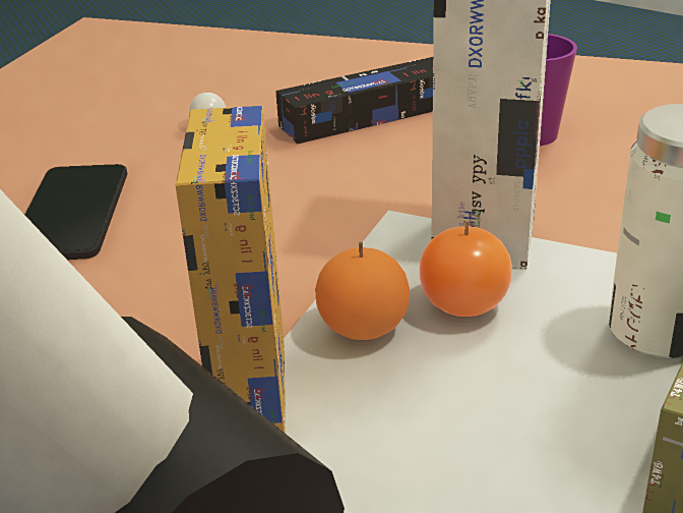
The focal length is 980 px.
Work out whether the phone located at (77, 207) or the box located at (233, 253) is the more distant one.
A) the phone
B) the box

A) the phone

Check whether the distance from the camera to the jar located at (676, 225) exceeds 37 centimetres.
A) No
B) Yes

B) Yes

Could you check which is nearer to the camera, pixel (517, 79) or pixel (667, 430)?
A) pixel (517, 79)
B) pixel (667, 430)

B) pixel (667, 430)

How much distance separates the camera from pixel (164, 465)?
A) 16 centimetres
B) 23 centimetres
C) 32 centimetres

C) 32 centimetres

what depth is pixel (91, 180) at
A) 432 centimetres
B) 82 centimetres
C) 142 centimetres
D) 248 centimetres

B) 82 centimetres

